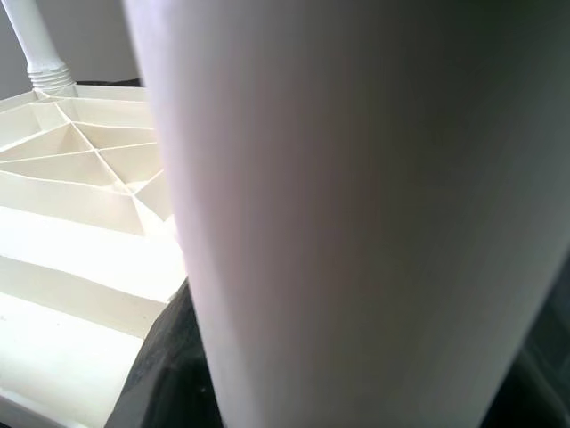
**Which one is closer up, the surface at <142, 373> or the surface at <393, 55>?**
surface at <393, 55>

**Measure the straight-line distance from the surface at <179, 53> to the surface at <377, 220>. Give it in millimetres. Number only.**
35

**Measure how far the surface at <191, 56> and the surface at <463, 190> are from each other. Give it in millimetres. Number only.**
40

